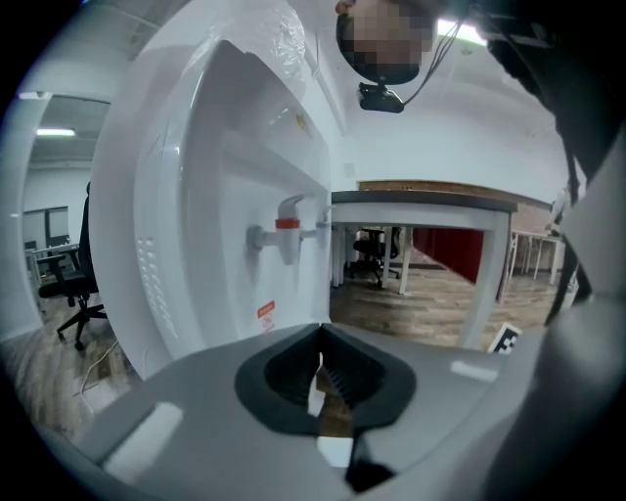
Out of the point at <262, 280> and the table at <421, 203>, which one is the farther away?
table at <421, 203>
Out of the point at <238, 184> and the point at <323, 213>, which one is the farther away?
point at <323, 213>
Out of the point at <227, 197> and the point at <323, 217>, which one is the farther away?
point at <323, 217>
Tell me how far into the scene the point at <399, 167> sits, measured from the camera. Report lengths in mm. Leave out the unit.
1781
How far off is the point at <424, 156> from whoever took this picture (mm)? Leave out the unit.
1616
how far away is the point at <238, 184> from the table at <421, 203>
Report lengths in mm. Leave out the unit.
340
